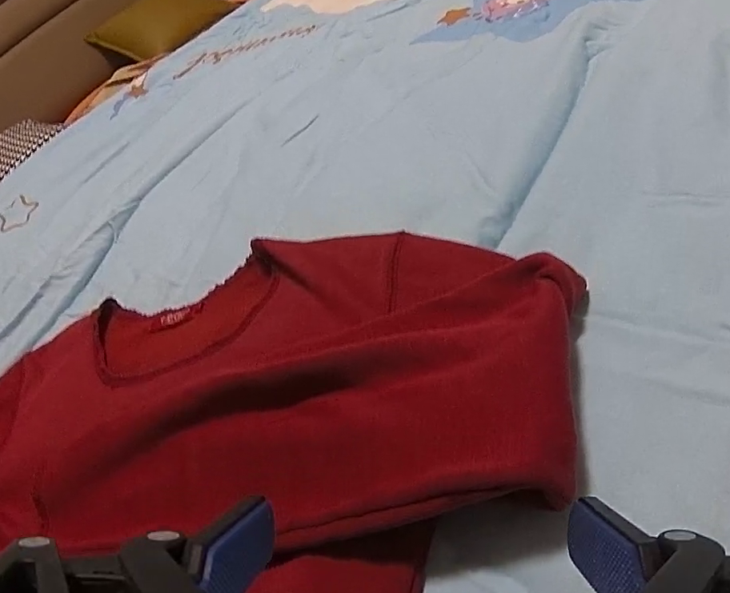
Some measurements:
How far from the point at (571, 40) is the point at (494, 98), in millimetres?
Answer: 101
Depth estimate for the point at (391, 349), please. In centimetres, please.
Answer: 27.7
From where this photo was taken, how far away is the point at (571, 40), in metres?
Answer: 0.476
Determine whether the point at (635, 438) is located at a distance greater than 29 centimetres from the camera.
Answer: no
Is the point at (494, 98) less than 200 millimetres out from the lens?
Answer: no
